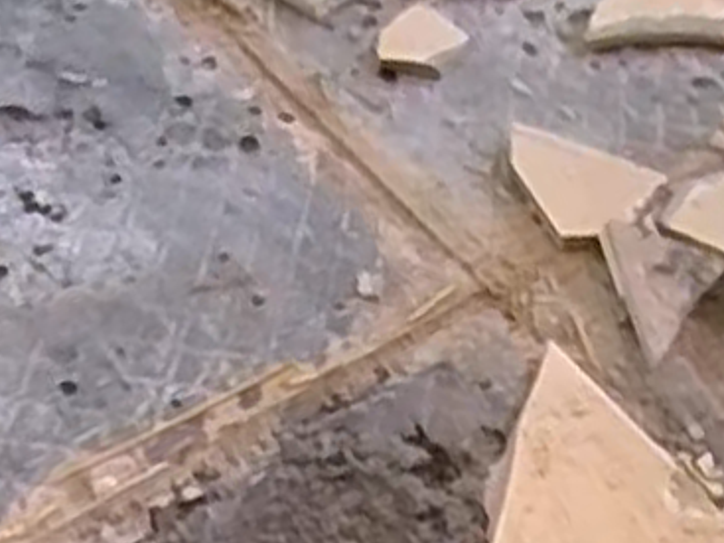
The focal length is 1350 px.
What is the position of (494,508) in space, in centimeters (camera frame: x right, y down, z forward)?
(6.2, 11.1, 62.9)

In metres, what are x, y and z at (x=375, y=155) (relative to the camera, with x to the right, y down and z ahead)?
(0.008, -0.067, 0.788)

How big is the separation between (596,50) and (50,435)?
16.49 inches

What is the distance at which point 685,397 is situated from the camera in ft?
2.224

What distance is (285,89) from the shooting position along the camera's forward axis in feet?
2.688

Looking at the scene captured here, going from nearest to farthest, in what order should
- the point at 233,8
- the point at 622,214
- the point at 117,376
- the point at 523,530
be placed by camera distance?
the point at 523,530
the point at 117,376
the point at 622,214
the point at 233,8

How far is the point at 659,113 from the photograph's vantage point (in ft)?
2.686

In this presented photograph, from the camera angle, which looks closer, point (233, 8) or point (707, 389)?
point (707, 389)

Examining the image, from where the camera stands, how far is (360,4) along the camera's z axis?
2.841 ft

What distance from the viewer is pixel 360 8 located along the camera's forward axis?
865 mm

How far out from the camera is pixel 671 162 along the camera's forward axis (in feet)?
2.580

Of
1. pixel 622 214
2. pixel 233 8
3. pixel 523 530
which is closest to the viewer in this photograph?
pixel 523 530

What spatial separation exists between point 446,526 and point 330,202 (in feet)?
0.710

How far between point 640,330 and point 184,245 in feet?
0.808

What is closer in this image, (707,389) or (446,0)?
(707,389)

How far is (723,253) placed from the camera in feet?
2.391

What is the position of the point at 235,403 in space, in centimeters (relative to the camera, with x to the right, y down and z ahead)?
(-6.2, 6.5, 66.6)

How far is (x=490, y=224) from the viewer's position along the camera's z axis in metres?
0.751

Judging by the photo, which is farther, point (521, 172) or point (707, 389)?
point (521, 172)

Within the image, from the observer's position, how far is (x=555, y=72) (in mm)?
839

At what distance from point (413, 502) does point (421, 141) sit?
244 mm

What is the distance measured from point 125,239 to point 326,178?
0.392 feet

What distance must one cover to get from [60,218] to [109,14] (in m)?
0.176
